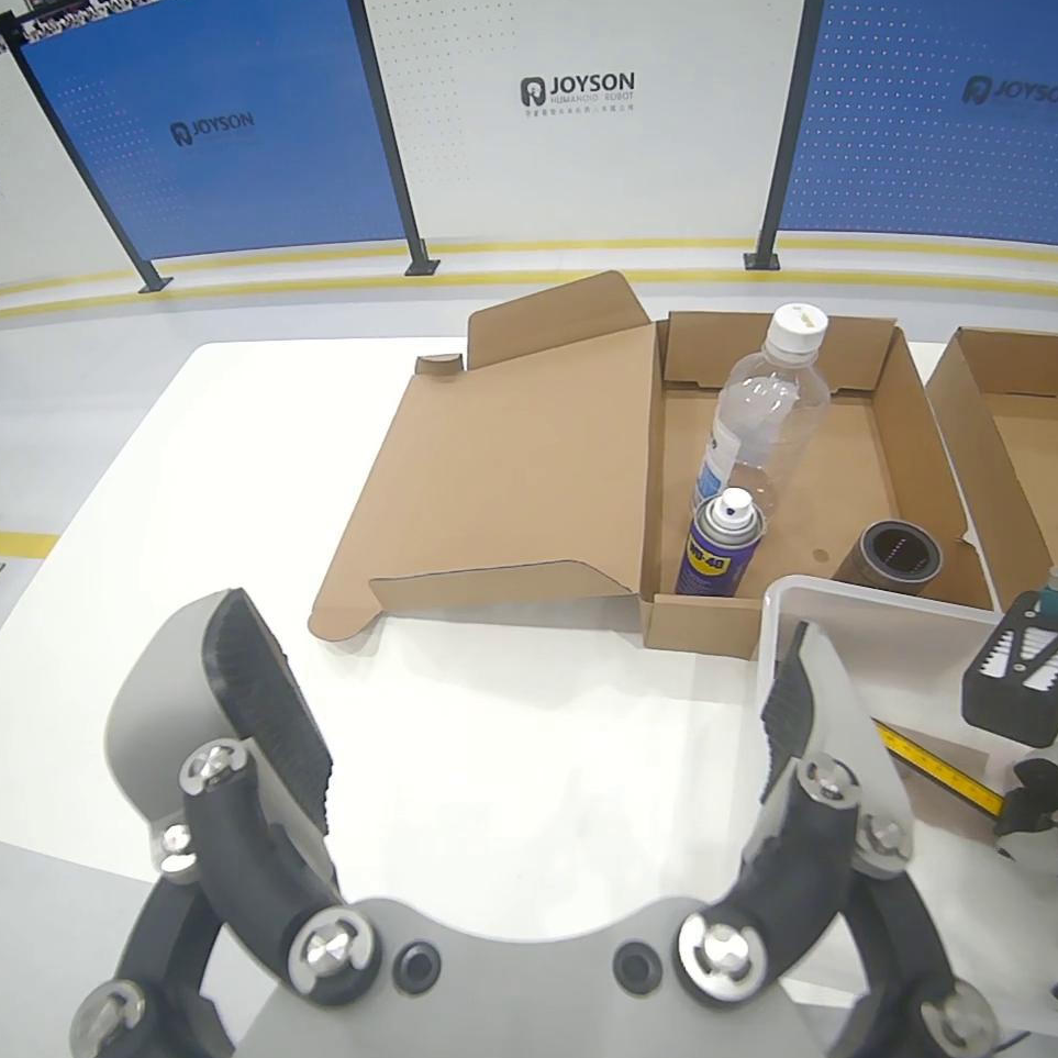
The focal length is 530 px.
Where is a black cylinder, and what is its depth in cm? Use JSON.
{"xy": [894, 552], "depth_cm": 34.5}
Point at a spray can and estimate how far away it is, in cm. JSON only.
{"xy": [720, 543], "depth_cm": 31.9}
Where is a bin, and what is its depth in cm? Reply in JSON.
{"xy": [821, 593], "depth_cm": 29.8}
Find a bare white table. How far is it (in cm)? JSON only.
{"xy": [516, 694], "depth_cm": 38.4}
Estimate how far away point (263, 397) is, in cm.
60.6
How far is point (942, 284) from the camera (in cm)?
188.1
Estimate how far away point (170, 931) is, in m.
0.07
